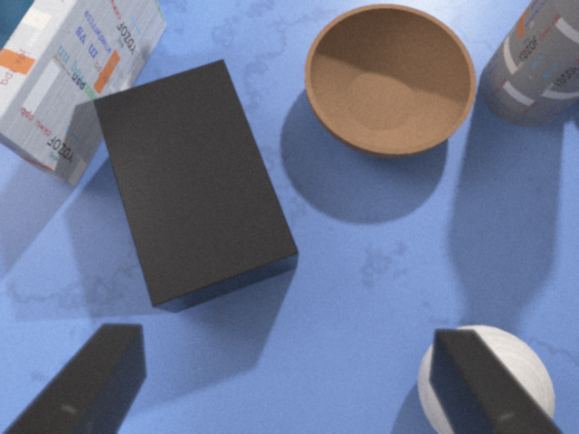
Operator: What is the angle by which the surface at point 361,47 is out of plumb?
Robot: ~55°.
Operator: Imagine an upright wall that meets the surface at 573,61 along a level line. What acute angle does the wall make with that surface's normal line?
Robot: ~90°.
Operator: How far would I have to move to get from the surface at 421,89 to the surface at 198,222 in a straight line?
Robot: ~7.5 inches.
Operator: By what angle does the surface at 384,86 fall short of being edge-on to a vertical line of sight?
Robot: ~90°.
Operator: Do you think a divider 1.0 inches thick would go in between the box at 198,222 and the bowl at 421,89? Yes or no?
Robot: Yes.
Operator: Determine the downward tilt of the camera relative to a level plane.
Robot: ~74°.
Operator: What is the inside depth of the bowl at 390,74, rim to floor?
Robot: ~1.2 inches.
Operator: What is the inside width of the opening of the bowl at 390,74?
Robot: ~4.2 inches.
